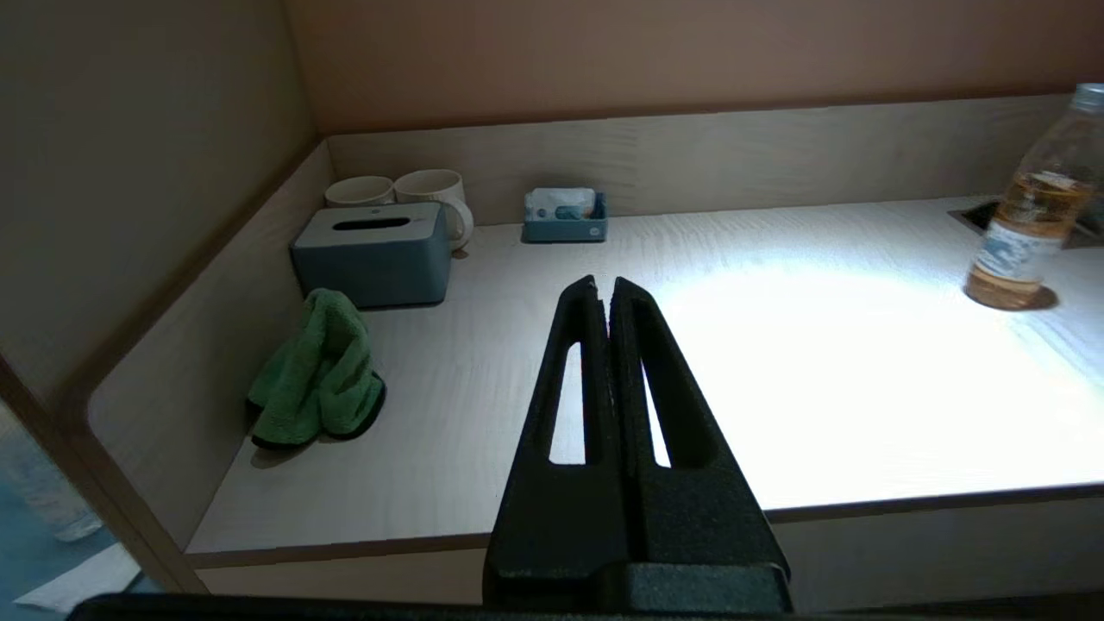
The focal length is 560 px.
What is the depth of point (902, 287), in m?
0.663
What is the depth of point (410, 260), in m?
0.628
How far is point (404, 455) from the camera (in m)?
0.484
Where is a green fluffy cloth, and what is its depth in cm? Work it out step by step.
Location: (320, 391)
Endpoints: (284, 448), (362, 323)
Span in pixels = sqrt((362 - 284)**2 + (448 - 323)**2) = 147 px
Real span ~ 12.6 cm
Distance from the camera = focal length * real span / span in pixels = 560 * 12.6 / 147 = 48.0 cm
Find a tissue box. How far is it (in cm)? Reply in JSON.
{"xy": [369, 251], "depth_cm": 62.0}
